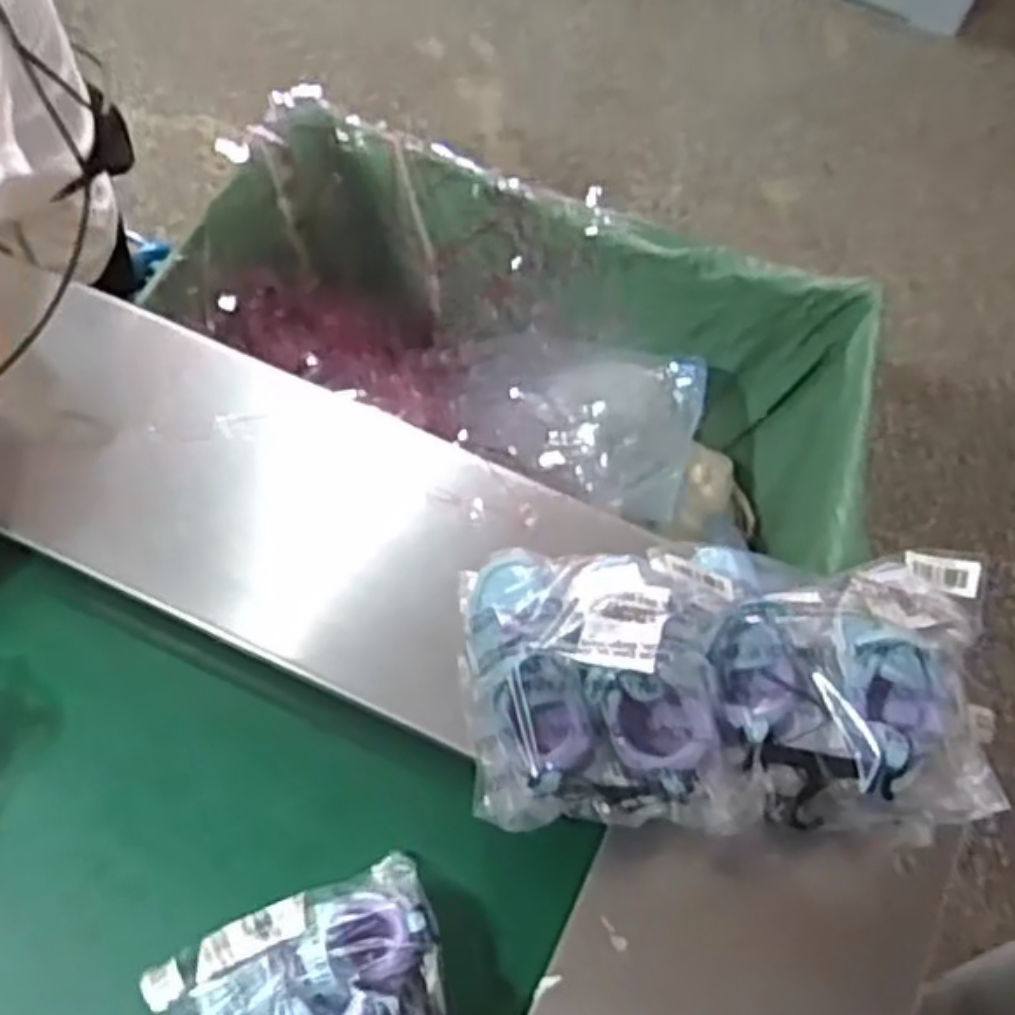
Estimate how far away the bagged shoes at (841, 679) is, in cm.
73.4
